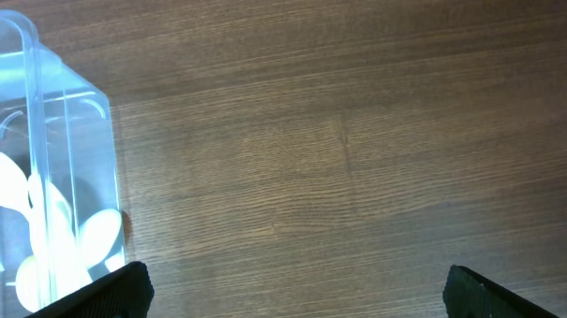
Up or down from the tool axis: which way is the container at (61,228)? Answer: Shift down.
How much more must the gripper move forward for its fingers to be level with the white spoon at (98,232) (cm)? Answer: About 13.4cm.
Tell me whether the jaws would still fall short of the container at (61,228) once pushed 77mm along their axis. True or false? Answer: true
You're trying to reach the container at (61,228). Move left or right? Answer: That's left.
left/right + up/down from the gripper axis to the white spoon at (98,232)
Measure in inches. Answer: Shift 6.6in left and 3.3in down.
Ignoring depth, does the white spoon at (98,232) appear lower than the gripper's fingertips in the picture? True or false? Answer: False.
